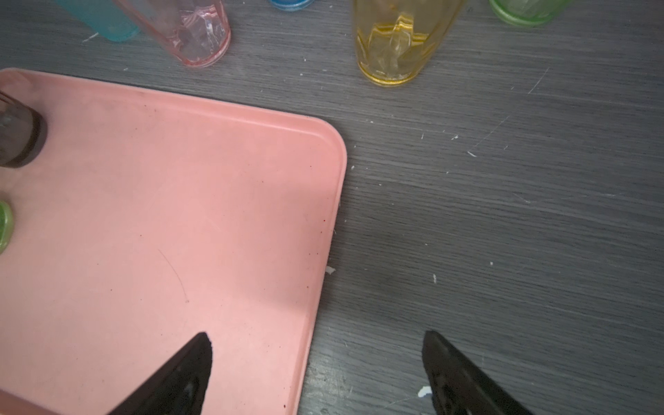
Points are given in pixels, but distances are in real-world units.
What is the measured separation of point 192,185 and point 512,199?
0.26 m

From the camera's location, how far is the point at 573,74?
0.609 feet

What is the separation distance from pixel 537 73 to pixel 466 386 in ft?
0.78

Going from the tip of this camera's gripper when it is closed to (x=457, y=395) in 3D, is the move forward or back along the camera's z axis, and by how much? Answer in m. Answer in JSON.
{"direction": "back", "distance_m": 0.024}

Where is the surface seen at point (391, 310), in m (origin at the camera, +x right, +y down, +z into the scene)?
(0.053, 0.070, 0.171)

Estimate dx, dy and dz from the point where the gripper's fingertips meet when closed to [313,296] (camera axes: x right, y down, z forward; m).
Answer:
(-0.004, 0.013, 0.083)

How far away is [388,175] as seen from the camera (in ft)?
0.62

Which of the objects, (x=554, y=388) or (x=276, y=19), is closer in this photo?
(x=554, y=388)

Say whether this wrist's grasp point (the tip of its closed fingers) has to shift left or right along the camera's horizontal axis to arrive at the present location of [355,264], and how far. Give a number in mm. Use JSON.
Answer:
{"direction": "right", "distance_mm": 29}

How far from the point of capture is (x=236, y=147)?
0.21 metres

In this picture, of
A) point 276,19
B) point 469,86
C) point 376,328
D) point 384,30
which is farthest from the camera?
point 276,19

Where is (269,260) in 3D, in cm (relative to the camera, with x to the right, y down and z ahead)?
(-4.0, 3.9, 18.6)

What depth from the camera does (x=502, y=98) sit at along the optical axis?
0.19 meters

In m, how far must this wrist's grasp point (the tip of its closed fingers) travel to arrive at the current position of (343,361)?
0.09

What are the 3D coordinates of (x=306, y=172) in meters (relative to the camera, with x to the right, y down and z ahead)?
(-0.011, -0.029, 0.195)

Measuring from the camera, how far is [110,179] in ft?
0.70

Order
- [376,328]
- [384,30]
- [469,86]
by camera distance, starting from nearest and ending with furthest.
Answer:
[384,30] < [376,328] < [469,86]

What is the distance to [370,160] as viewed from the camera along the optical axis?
19.2cm

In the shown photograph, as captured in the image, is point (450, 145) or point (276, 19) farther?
point (276, 19)

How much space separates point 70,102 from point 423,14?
0.33 metres

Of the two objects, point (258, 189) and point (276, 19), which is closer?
point (258, 189)

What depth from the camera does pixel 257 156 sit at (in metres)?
0.20

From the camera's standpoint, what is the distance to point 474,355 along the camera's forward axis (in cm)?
16.0

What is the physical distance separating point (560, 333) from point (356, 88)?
0.23m

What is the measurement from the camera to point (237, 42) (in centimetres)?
22.6

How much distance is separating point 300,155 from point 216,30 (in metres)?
0.13

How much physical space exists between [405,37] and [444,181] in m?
0.10
